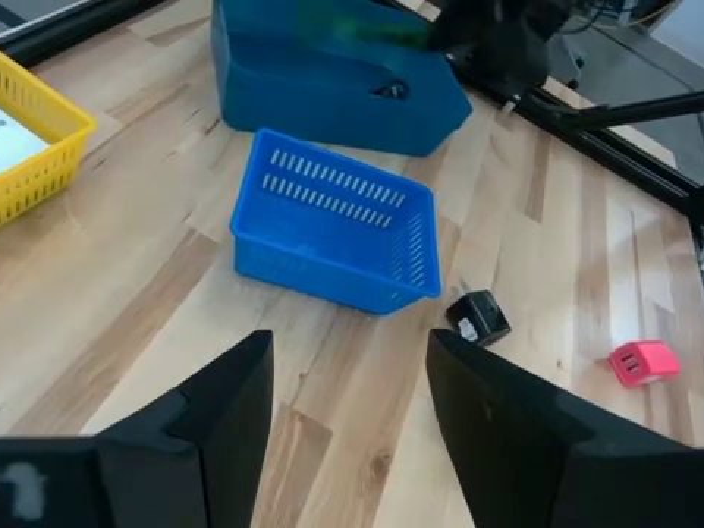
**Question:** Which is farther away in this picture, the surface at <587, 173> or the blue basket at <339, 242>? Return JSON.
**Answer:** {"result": "surface at <587, 173>"}

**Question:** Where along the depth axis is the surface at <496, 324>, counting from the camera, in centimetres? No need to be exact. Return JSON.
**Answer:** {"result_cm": 39}

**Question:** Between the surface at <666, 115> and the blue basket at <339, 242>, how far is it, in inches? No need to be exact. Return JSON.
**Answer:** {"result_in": 20}

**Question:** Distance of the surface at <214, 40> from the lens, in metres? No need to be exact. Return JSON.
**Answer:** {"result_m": 0.47}

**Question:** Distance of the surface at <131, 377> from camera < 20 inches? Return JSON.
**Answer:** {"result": true}

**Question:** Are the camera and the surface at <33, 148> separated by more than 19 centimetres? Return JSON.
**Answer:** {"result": true}

